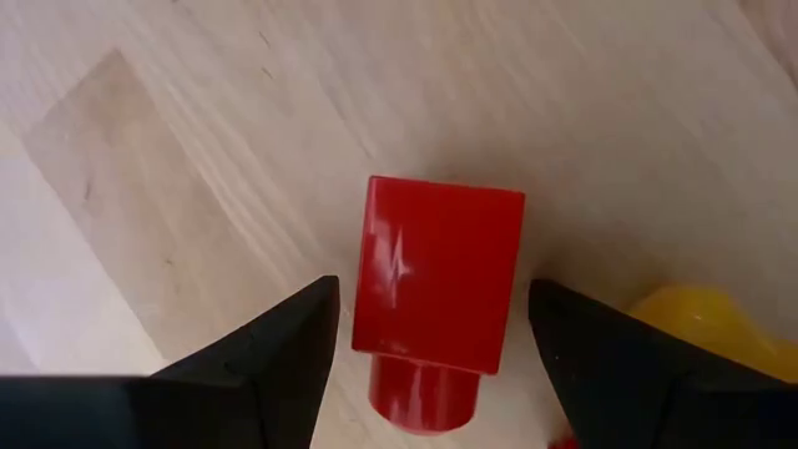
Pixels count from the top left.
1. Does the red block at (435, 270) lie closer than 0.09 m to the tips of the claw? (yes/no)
Yes.
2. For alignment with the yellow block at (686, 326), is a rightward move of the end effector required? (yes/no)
Yes.
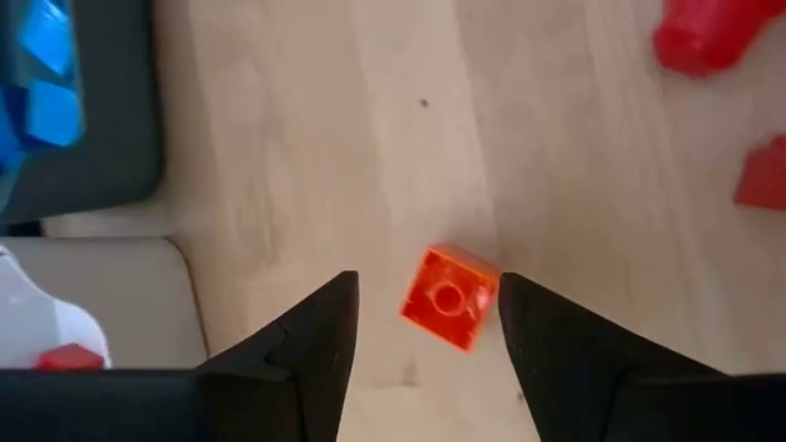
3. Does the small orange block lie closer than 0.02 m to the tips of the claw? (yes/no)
No.
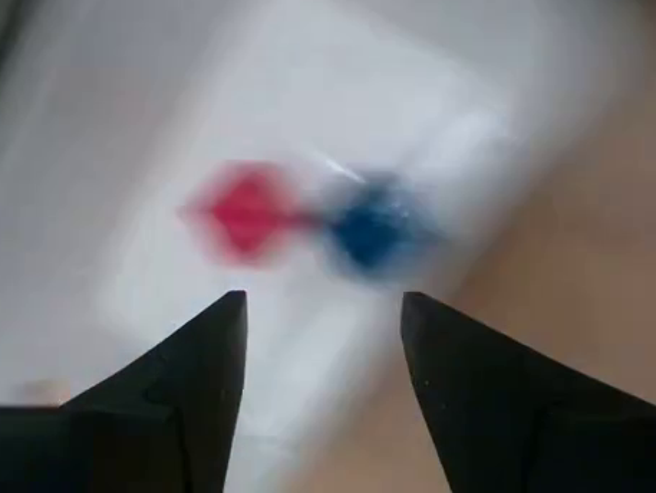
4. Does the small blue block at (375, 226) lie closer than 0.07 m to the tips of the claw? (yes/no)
No.
